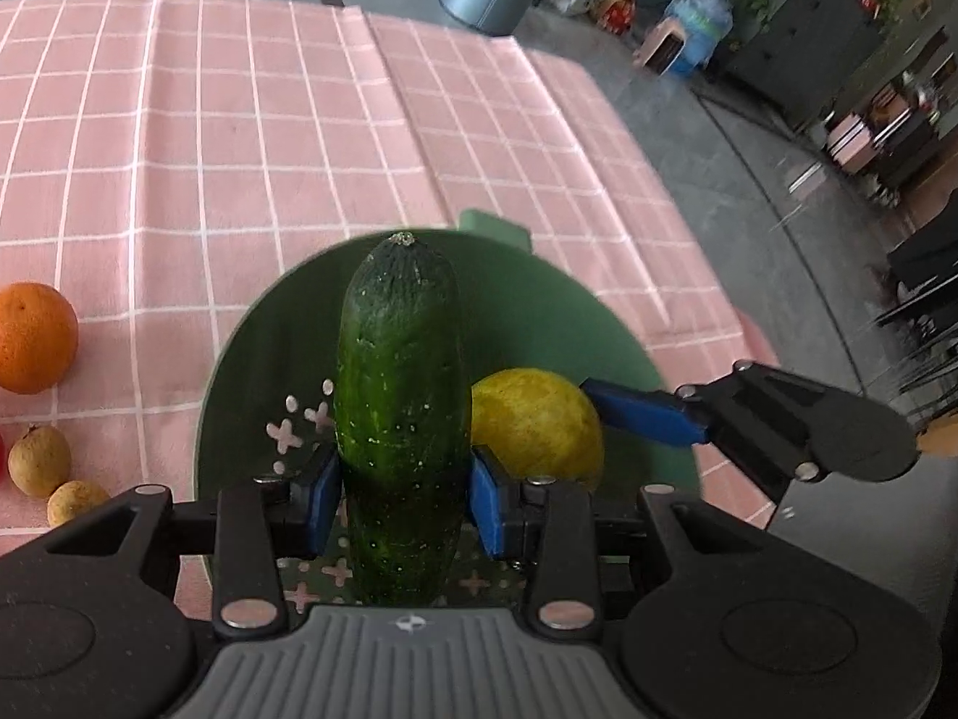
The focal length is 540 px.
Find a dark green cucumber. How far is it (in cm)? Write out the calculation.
Location: (401, 416)
Edges: (334, 419), (471, 419)
Size in pixels = 471 - 334 = 137 px
Physical size: about 3.1 cm
Depth = focal length * physical size / size in pixels = 540 * 3.1 / 137 = 12.2 cm
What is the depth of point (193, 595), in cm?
17.6
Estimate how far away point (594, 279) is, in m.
0.355
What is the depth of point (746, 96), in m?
2.347
